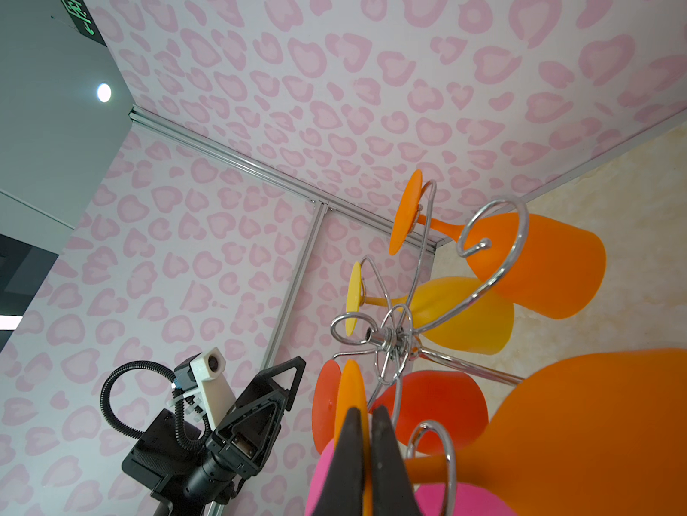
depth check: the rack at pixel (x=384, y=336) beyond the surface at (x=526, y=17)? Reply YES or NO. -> NO
